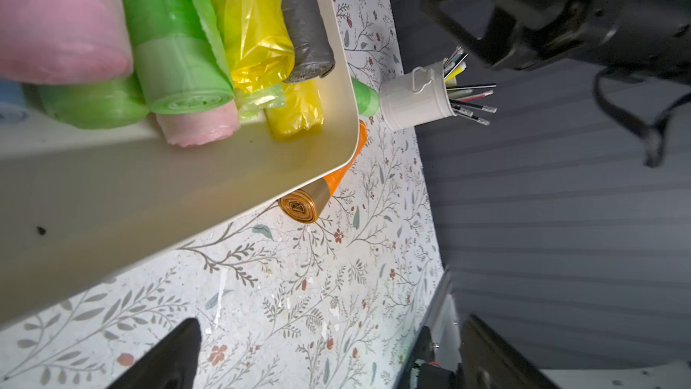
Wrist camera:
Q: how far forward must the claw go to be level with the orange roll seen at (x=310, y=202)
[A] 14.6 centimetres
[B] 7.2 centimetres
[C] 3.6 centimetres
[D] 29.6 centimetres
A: [A]
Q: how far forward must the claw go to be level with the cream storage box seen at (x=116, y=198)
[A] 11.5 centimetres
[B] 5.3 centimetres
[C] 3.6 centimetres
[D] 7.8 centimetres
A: [D]
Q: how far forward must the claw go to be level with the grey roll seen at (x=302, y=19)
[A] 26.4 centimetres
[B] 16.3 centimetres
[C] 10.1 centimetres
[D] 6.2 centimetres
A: [B]
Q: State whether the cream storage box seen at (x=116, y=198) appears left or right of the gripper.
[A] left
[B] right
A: [A]
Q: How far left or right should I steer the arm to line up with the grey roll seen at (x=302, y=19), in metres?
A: left by 0.019 metres
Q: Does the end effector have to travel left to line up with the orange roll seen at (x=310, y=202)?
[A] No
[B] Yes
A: [B]
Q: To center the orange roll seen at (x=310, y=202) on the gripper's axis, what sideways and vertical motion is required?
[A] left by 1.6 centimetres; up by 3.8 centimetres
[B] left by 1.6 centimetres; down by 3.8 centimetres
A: [B]
